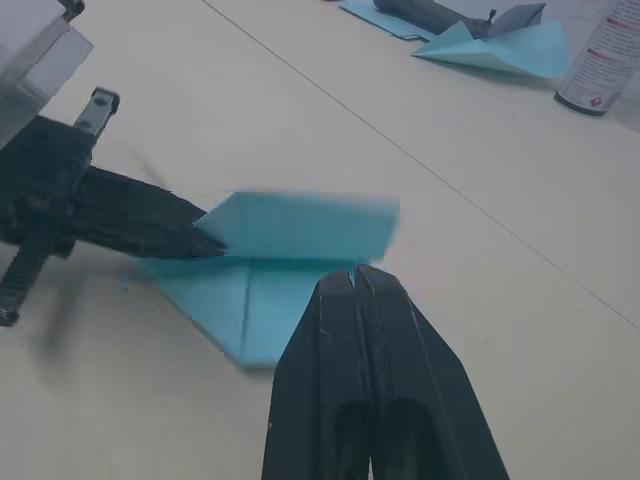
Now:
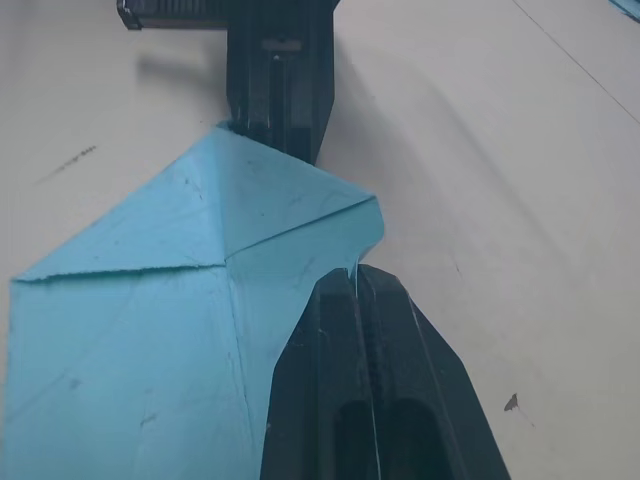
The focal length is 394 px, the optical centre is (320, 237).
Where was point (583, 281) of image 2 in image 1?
hidden
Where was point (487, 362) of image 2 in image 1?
hidden
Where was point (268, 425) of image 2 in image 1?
on the gripper
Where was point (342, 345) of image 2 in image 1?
on the gripper
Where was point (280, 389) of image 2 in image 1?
on the gripper
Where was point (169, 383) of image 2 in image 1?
out of view
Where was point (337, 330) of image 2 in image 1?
on the gripper
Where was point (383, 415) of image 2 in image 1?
on the gripper
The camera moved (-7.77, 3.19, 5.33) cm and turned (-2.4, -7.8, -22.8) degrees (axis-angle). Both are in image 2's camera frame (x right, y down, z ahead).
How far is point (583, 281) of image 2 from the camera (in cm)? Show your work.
In image 1: hidden, so can't triangulate
Estimated depth ≈ 15.8 cm
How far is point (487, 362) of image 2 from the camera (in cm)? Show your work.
In image 1: hidden, so can't triangulate
Estimated depth ≈ 12.0 cm
